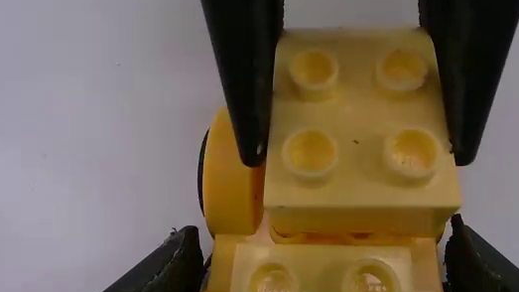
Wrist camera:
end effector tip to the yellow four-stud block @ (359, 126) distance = 4 centimetres.
